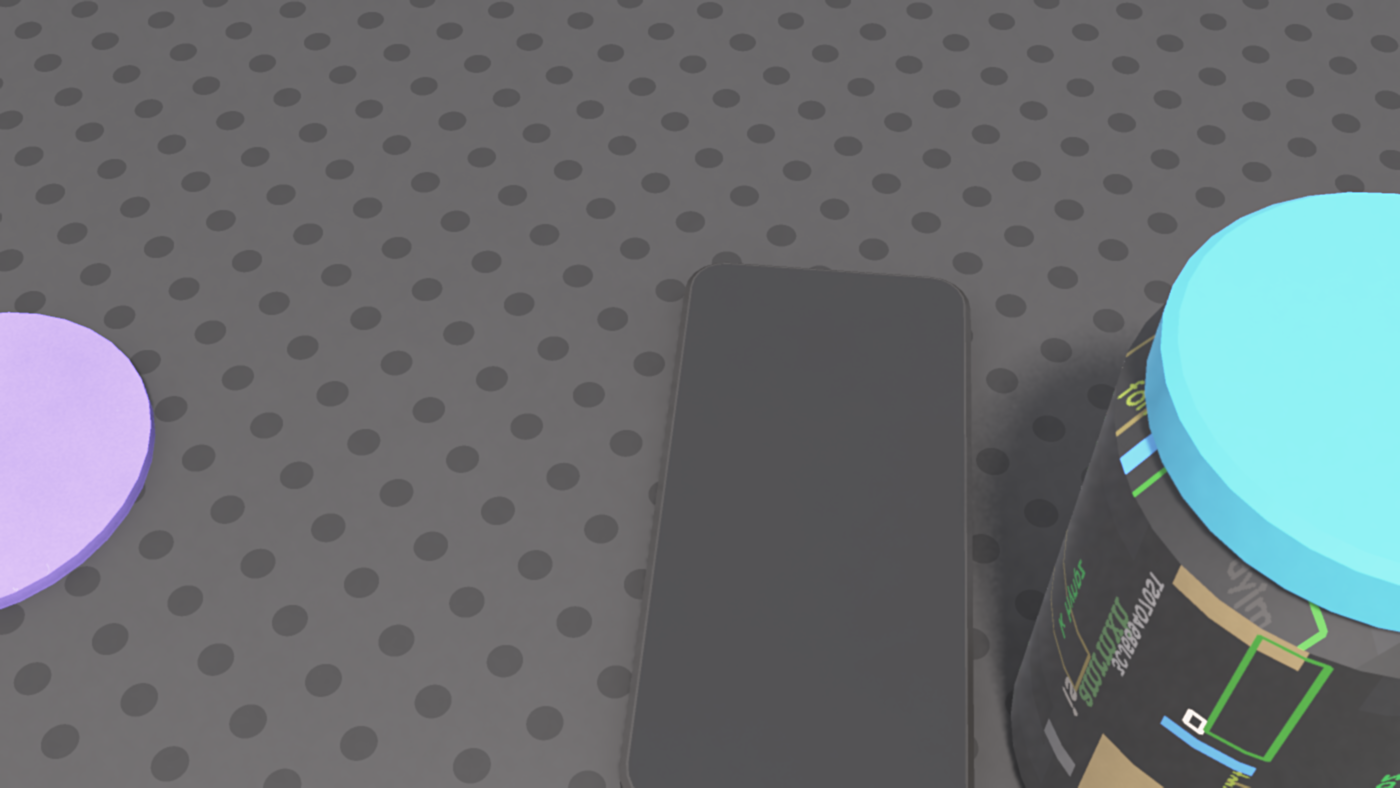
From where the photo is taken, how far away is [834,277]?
16.01 inches

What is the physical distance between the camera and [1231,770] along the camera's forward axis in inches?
10.10

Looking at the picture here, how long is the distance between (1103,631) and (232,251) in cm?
26.4

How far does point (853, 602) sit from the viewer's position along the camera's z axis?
1.144 feet

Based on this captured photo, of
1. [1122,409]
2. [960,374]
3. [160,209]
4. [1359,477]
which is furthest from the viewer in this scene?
[160,209]

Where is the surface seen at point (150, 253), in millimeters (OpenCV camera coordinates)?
(-149, -38, 424)

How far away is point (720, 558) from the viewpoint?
35.6cm

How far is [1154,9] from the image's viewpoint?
484mm

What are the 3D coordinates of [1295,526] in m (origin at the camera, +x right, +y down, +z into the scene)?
(0.081, 0.018, 0.214)

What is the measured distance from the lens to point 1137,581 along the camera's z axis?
0.247 metres

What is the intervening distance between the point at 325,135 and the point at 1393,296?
307mm

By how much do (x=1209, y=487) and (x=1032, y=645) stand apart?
0.098 meters

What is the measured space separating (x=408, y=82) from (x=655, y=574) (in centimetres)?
19.0

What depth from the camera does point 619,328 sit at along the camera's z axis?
1.337 ft

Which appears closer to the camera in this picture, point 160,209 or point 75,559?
point 75,559

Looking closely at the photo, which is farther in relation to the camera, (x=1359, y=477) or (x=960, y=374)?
(x=960, y=374)

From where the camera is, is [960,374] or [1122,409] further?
[960,374]

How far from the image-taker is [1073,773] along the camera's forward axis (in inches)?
11.71

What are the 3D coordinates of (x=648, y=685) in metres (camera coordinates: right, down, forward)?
(-0.011, 0.063, 0.337)

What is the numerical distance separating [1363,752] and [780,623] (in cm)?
13.5

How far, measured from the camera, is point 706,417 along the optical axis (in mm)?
380

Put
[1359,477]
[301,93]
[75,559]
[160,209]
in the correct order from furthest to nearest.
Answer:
1. [301,93]
2. [160,209]
3. [75,559]
4. [1359,477]

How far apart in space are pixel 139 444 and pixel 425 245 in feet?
0.303
